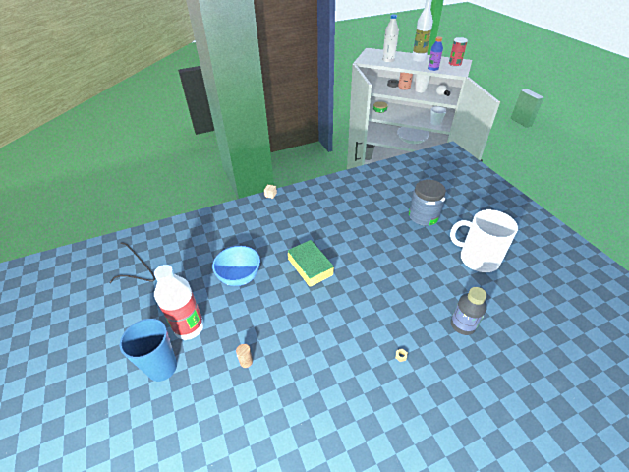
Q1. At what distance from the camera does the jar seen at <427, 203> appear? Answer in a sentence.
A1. The camera sees the jar seen at <427, 203> at a depth of 0.918m.

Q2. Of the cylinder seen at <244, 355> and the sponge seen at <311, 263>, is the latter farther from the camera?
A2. yes

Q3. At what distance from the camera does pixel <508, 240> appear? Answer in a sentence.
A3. Pixel <508, 240> has a depth from the camera of 0.791m.

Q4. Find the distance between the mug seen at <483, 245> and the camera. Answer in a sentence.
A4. The mug seen at <483, 245> sits 0.812m from the camera.

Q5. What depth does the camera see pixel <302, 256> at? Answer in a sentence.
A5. The camera depth at pixel <302, 256> is 0.863m.

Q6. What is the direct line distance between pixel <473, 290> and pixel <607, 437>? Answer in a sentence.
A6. A string stretched from pixel <473, 290> to pixel <607, 437> would measure 0.303m.

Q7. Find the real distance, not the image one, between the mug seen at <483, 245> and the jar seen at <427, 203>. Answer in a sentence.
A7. The actual distance between the mug seen at <483, 245> and the jar seen at <427, 203> is close to 0.171m.

